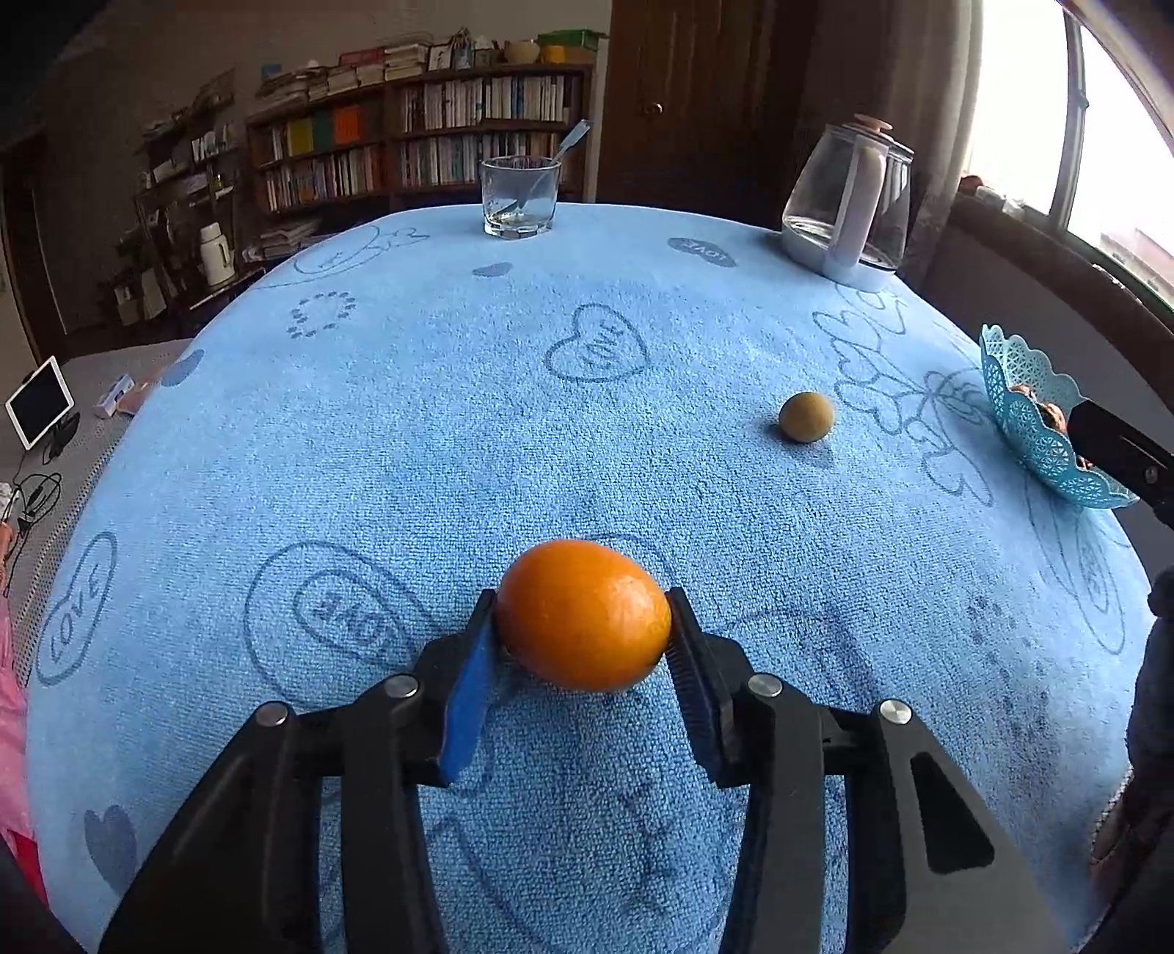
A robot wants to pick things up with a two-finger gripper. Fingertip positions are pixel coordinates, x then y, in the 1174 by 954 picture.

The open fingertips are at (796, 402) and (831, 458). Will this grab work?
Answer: Yes

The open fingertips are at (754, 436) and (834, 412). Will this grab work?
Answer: Yes

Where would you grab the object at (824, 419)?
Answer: [[754, 422], [844, 430]]

